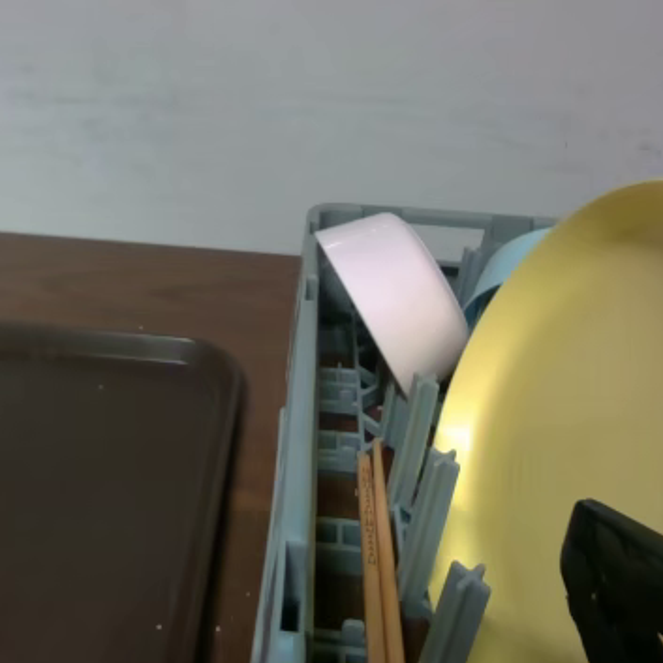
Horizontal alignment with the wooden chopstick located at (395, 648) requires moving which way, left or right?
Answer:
In the photo, the wooden chopstick located at (395, 648) is found to the right of the gripper.
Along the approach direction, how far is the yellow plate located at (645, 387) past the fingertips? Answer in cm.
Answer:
Counting only the direction the gripper points, the yellow plate located at (645, 387) is ahead of the jaw tips by 11.9 centimeters.
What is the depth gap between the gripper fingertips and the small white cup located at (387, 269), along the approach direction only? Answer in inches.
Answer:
The forward offset of the small white cup located at (387, 269) from the gripper's fingertips along the gripper's pointing direction is 9.4 inches.
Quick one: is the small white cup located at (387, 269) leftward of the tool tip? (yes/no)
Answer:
No
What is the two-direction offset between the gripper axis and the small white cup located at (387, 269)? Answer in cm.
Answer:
To center the small white cup located at (387, 269) on the tool axis, the gripper moves 7.2 centimeters to the right and 3.2 centimeters down.
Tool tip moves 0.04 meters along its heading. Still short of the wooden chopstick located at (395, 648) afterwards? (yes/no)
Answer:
Yes
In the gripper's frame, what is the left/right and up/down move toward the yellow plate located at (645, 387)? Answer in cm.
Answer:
To line the gripper up with the yellow plate located at (645, 387) in its own frame, it should move 14.1 centimeters to the right and 3.6 centimeters down.
